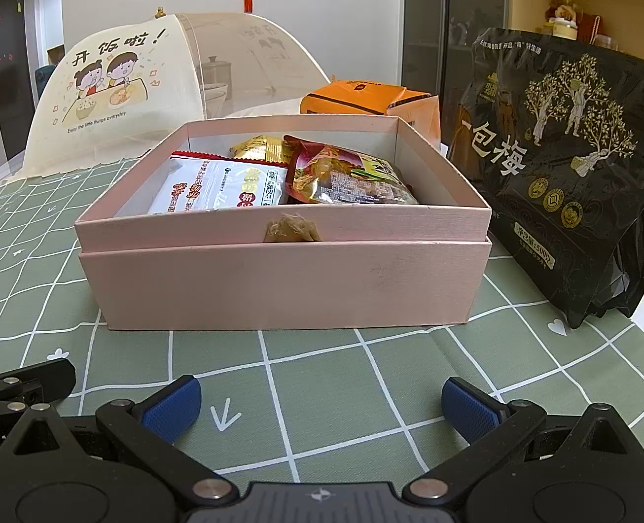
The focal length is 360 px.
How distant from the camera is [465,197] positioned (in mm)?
179

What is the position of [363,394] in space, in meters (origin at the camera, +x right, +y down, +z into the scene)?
(0.018, 0.057, 0.150)

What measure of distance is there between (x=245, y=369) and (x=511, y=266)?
18.8 cm

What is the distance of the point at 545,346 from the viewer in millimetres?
168

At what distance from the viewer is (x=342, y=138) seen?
0.32m

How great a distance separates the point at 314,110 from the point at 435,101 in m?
0.14

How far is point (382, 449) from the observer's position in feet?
0.41

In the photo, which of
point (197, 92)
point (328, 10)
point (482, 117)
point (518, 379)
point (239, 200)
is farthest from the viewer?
point (328, 10)

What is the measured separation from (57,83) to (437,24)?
160.3 centimetres

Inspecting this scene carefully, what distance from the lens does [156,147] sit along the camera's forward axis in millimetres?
240

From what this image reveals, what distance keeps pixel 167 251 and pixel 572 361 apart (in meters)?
0.21

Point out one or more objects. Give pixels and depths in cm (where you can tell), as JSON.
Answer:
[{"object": "cream mesh food cover", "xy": [158, 85]}, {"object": "tall black plum bag", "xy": [572, 158], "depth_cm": 18.3}, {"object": "red-brown packet", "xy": [345, 178], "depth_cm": 21.9}, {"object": "orange box", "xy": [365, 102], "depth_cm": 37.3}, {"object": "white snack packet", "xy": [217, 193], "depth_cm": 20.3}, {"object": "gold packet", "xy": [262, 151]}]

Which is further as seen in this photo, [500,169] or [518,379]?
[500,169]

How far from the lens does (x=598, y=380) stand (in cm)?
14.5

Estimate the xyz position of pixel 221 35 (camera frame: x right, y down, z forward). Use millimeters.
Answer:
(-213, -496, 668)

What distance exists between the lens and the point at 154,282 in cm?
16.3

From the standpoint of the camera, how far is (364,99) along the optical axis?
37.5cm

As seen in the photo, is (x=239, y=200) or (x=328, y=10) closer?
(x=239, y=200)
